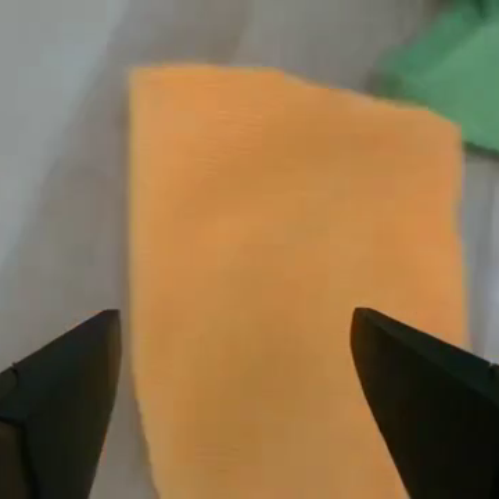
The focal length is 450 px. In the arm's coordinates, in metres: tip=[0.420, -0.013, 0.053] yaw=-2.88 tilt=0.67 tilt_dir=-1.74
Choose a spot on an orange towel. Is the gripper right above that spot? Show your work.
Orange towel: pixel (295, 175)
Where the gripper would land: (182, 344)
Offset right in the picture ~ 0.041 m
Offset up in the picture ~ 0.064 m
Picture right, in the arm's axes = (cos(yaw), sin(yaw)) = (cos(-2.88), sin(-2.88)) = (-0.966, -0.259)
Picture up, in the arm's axes = (-sin(yaw), cos(yaw)) = (0.259, -0.966)
Move = offset right * picture right + offset up * picture up = 0.041 * (-0.966, -0.259) + 0.064 * (0.259, -0.966) = (-0.023, -0.072) m
New position = tip + move = (0.420, -0.013) + (-0.023, -0.072) = (0.397, -0.085) m
Length of the move = sqrt((-0.023)**2 + (-0.072)**2) = 0.076 m
Lined up (within 0.02 m)? 0.076 >= 0.02, so no
